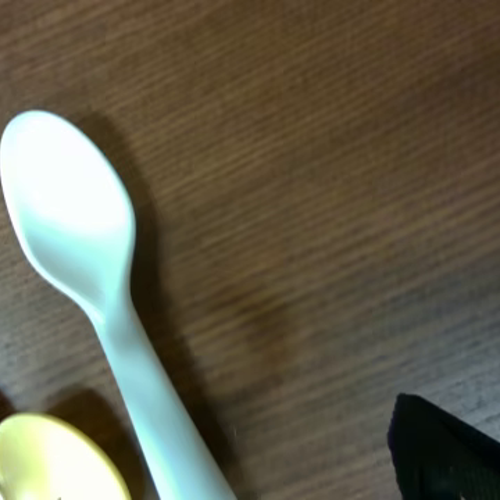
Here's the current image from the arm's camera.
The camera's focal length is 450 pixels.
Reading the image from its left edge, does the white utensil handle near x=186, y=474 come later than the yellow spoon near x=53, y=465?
Yes
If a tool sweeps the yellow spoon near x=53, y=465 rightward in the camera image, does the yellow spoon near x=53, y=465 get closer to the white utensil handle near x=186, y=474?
Yes
